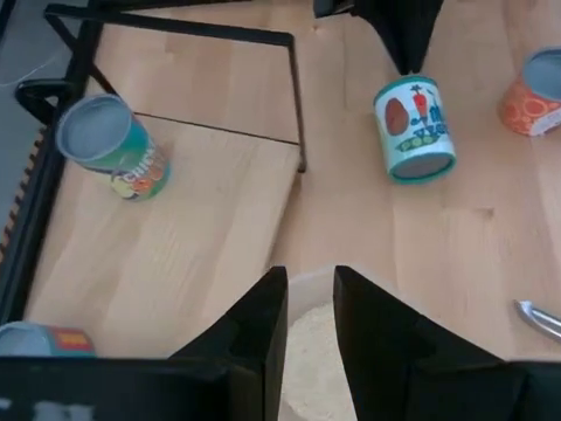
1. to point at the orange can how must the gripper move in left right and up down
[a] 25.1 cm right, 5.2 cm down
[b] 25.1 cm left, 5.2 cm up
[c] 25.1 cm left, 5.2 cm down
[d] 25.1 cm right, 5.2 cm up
[d]
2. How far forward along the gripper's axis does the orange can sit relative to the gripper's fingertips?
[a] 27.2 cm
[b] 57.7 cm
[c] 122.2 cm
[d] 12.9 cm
[a]
